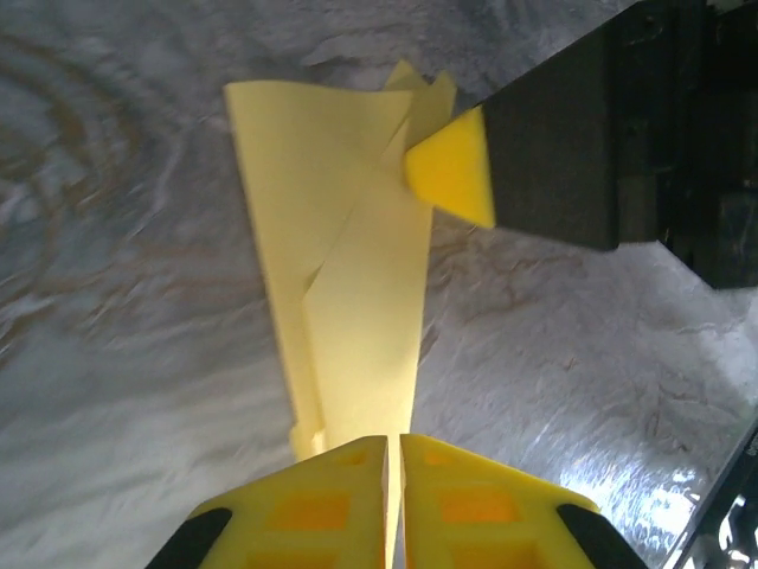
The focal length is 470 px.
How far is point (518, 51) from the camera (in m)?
0.20
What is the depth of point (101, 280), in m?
0.11
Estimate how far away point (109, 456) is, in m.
0.11
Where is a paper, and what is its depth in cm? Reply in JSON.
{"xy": [340, 225], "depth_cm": 14.9}
